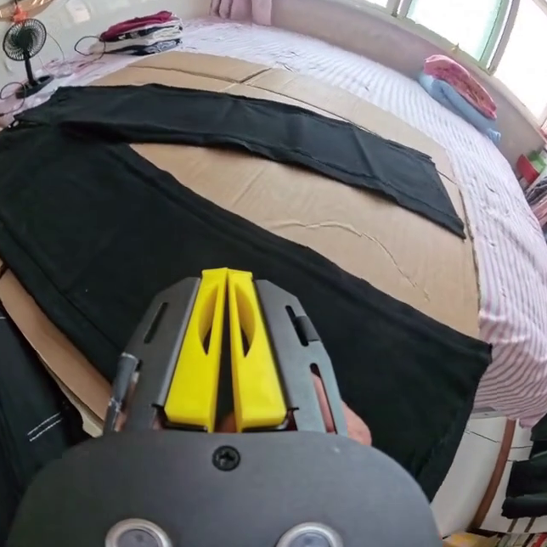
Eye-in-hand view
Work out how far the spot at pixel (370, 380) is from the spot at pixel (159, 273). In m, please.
roughly 0.321 metres
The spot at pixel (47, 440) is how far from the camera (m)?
roughly 0.153 metres
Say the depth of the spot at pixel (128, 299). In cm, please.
roughly 27.1 centimetres
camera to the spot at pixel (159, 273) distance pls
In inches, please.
roughly 11.7 inches
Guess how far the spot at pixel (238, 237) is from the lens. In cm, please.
roughly 34.7 centimetres
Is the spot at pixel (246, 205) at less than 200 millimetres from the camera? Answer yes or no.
no
